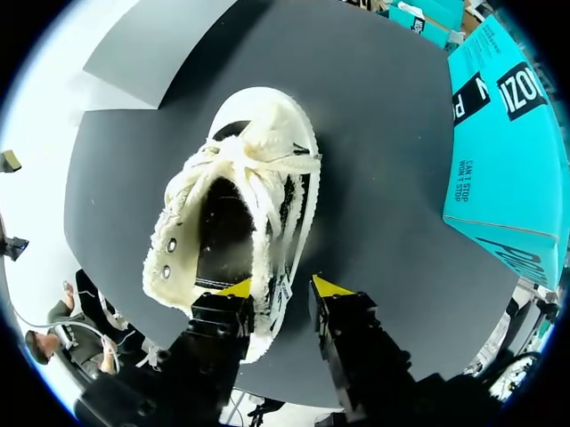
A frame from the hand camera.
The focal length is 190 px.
Which one's nearer, the shoe at [241, 213] or the surface at [374, 137]?
1. the shoe at [241, 213]
2. the surface at [374, 137]
1
Any idea how far the surface at [444, 217] is from the shoe at [241, 213]?
1. 11.7 cm
2. 3.6 cm
3. 6.5 cm
4. 21.1 cm
4
Who's closer to the camera, the surface at [175, 102] or the surface at [444, 217]?
1. the surface at [444, 217]
2. the surface at [175, 102]
1
